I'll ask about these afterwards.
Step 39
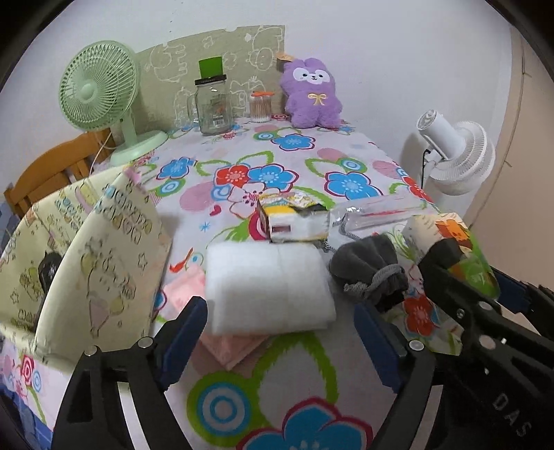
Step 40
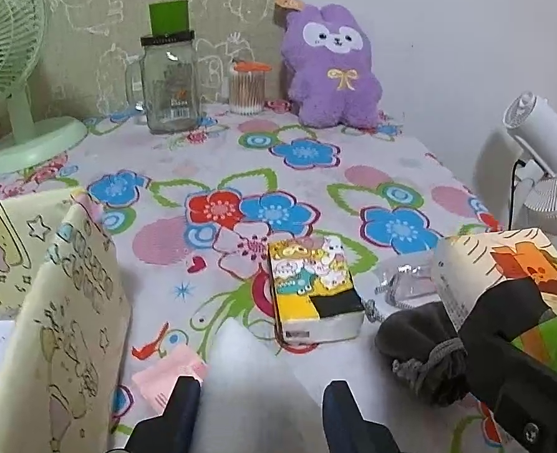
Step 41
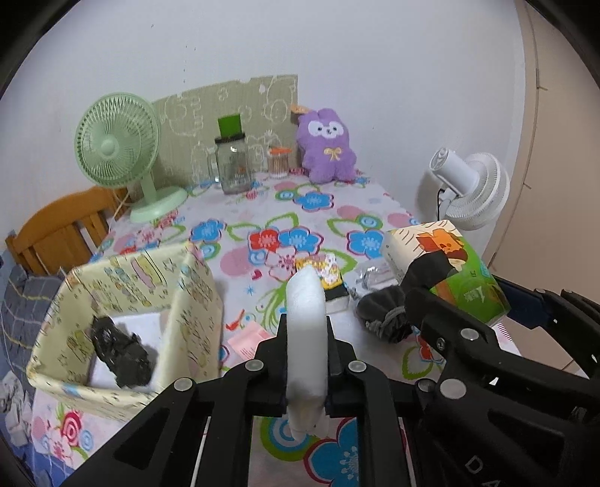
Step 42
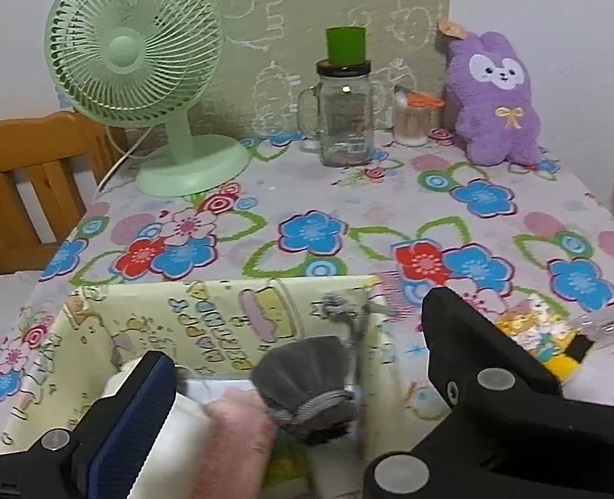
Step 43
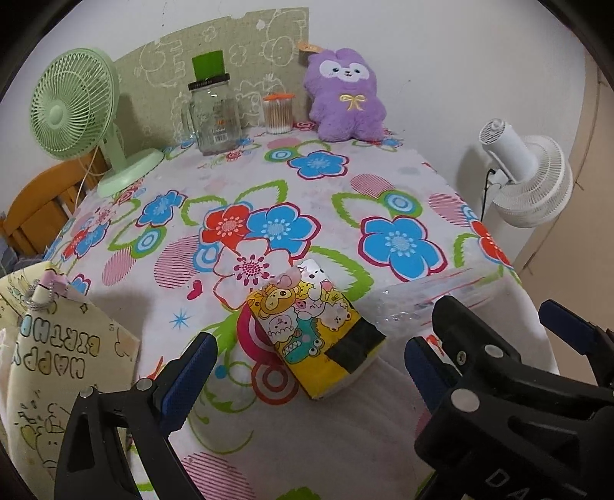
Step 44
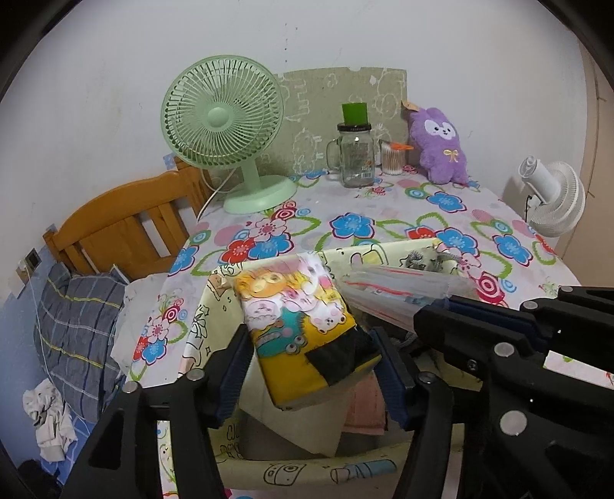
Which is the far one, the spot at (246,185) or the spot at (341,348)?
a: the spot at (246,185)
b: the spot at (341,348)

a

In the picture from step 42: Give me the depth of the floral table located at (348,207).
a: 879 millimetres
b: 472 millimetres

b

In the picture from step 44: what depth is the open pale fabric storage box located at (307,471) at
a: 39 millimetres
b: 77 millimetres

b

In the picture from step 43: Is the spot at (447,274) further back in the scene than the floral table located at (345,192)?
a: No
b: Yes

a

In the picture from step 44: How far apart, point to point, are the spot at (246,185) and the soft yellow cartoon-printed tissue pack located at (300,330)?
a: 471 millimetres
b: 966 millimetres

a

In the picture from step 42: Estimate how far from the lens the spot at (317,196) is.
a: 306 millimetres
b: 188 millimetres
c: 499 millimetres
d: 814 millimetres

c

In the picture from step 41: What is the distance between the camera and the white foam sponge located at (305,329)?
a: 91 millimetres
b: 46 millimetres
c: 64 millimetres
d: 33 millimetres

a

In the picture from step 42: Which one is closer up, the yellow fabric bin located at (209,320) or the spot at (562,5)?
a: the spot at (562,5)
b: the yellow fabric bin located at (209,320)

b

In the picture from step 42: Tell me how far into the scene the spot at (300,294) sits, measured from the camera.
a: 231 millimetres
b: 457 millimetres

a

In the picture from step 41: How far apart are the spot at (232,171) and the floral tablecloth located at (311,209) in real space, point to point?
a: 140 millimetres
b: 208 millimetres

b

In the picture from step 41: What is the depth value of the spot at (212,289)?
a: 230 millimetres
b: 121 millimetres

a

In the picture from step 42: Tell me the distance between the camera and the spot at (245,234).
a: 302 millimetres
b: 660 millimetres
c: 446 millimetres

c

